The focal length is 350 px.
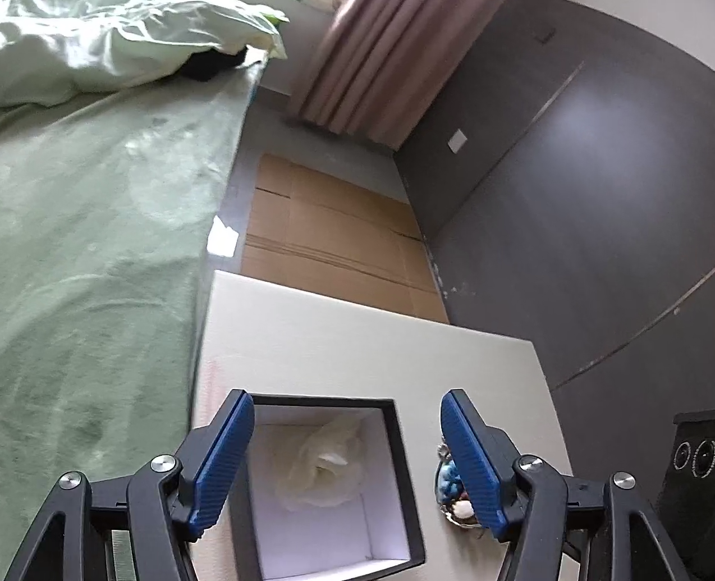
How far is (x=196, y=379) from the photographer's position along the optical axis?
0.709ft

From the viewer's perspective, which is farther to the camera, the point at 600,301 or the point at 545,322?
the point at 545,322

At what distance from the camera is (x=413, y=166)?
1.517 metres

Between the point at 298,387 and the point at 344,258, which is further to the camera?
the point at 344,258

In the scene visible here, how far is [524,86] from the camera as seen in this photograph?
0.957m

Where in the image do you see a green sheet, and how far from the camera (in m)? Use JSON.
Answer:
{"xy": [50, 262], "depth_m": 0.191}

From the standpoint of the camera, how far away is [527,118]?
0.943 m

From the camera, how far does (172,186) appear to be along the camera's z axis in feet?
1.021

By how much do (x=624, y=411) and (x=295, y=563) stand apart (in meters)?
0.714

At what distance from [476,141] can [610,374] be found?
93.2 cm

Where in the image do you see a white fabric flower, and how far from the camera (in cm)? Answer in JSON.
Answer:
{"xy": [322, 466], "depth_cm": 20.7}

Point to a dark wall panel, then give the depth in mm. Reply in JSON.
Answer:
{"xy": [594, 183], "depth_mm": 710}

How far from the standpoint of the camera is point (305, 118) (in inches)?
55.72

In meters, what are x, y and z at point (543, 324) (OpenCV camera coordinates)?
(0.478, 0.082, 0.794)

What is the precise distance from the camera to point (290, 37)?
1177mm

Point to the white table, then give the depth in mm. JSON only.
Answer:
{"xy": [342, 339], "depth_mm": 299}

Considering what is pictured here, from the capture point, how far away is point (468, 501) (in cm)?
23.0

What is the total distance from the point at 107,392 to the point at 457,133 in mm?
1410

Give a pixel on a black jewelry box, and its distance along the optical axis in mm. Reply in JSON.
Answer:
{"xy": [331, 498], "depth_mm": 203}

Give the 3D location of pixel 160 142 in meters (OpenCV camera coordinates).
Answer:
(-0.233, -0.180, 0.338)

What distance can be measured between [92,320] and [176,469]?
0.625 ft

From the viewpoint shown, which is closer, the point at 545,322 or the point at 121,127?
the point at 121,127
